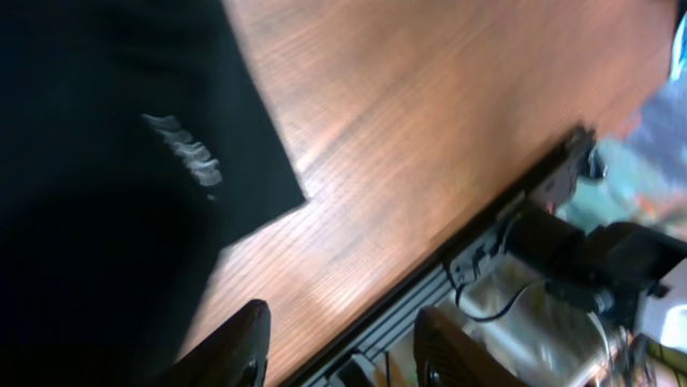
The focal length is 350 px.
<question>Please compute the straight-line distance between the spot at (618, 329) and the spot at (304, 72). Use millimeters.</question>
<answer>Estimated: 312 mm.</answer>
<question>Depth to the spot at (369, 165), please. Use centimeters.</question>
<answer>Looks like 30 cm.</answer>
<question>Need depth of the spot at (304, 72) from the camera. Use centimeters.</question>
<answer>The depth is 24 cm.</answer>
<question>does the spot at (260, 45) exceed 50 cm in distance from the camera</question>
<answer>no</answer>
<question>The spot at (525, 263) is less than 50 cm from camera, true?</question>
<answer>yes</answer>
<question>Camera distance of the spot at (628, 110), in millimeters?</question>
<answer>Roughly 468 mm from the viewpoint.</answer>
